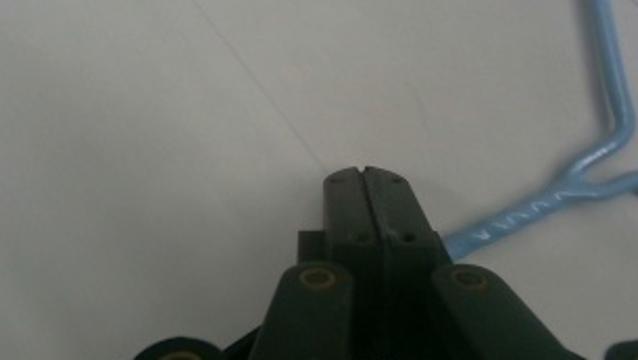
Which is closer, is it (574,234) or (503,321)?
(503,321)

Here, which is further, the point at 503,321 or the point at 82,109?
the point at 82,109

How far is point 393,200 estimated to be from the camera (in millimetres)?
87

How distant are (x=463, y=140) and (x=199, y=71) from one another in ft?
0.232

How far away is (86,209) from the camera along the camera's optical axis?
11.5 cm

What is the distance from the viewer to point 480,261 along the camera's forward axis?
10.9 cm

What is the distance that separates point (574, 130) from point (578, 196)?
1.7cm

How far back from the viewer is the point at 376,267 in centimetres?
7.4

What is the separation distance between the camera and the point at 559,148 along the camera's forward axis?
0.113 metres

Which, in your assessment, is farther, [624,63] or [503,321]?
[624,63]

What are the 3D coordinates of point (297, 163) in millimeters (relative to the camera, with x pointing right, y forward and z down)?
(-6, 115, -4)

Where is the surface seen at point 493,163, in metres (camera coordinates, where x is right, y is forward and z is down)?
(0.043, 0.113, -0.004)

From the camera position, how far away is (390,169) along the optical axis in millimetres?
114

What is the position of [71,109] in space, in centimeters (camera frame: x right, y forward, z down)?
(-6.5, 12.0, -1.9)

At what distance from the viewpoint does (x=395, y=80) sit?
117mm

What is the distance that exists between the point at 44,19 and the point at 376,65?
0.091 m

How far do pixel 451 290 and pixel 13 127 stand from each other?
0.385 feet

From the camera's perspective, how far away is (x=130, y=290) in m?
0.112

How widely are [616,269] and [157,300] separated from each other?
0.112 m

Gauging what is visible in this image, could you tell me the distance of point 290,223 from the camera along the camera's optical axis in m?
0.113
